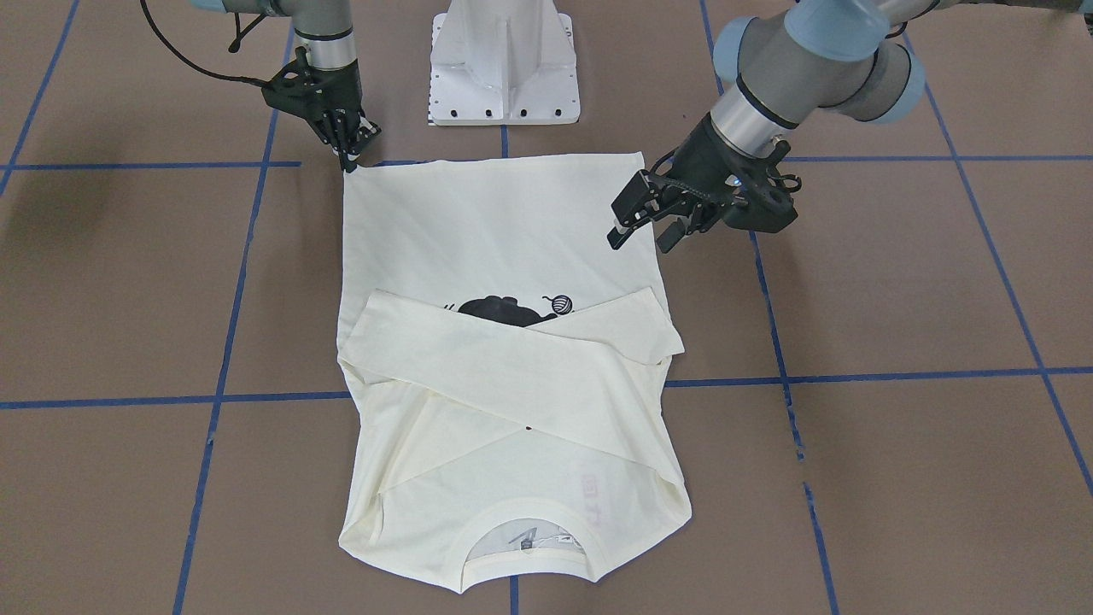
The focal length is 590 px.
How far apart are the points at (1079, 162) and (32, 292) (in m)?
1.741
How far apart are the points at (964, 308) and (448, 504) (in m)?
0.835
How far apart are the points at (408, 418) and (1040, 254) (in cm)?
104.5
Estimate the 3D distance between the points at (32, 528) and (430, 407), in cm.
50.3
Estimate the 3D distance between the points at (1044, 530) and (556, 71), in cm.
101.5
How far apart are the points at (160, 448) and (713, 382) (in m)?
0.760
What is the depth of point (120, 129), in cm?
98.7
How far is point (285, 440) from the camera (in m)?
0.790
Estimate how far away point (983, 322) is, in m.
0.918
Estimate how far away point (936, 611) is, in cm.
74.1
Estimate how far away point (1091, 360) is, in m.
0.894
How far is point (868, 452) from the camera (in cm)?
81.6
